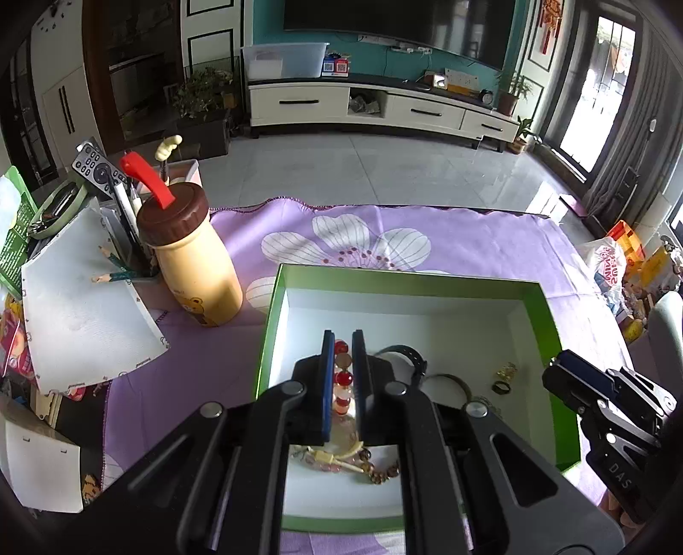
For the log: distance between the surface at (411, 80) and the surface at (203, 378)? 209.2 centimeters.
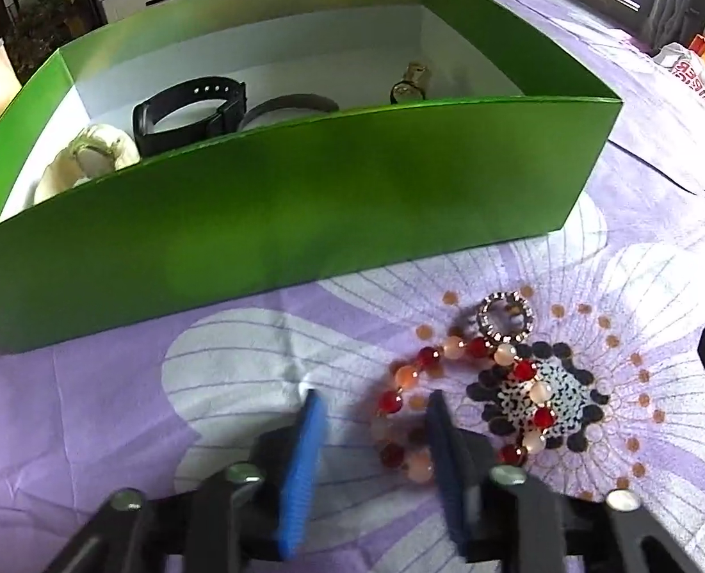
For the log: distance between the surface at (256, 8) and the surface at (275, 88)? 6.5 centimeters.
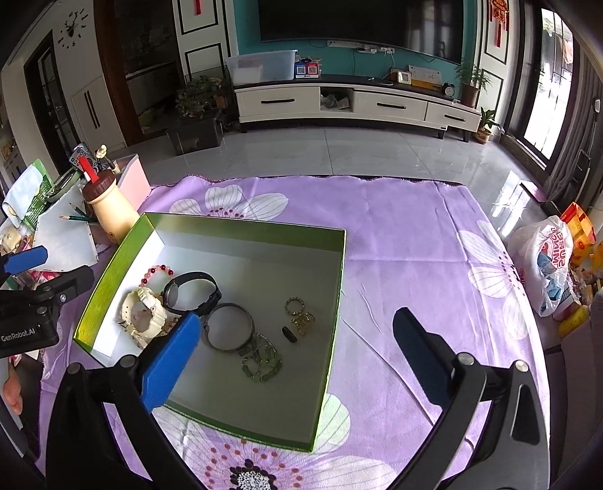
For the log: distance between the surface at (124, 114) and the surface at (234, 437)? 282.1 centimeters.
